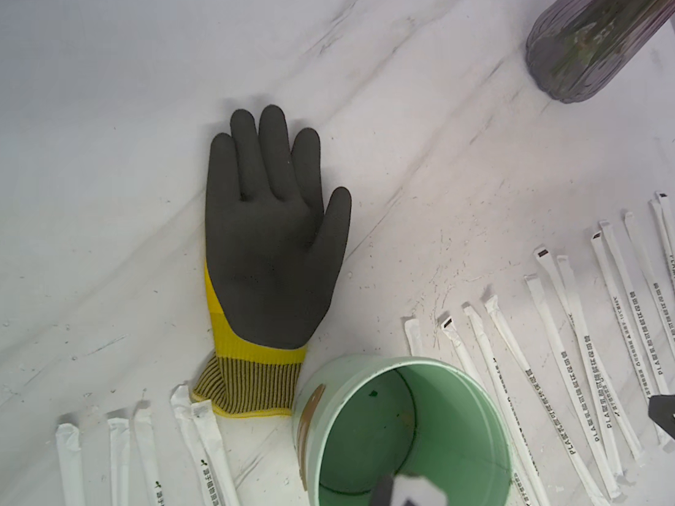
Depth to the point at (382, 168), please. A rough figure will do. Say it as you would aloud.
forty centimetres
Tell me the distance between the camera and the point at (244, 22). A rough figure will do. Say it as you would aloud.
forty centimetres
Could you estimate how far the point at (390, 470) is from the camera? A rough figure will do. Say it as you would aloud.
thirty-four centimetres
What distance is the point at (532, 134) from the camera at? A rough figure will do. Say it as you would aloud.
forty-four centimetres
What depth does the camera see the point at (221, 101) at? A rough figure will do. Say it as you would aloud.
thirty-nine centimetres
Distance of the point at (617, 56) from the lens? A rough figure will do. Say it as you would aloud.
thirty-eight centimetres
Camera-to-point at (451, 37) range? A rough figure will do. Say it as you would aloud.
forty-four centimetres
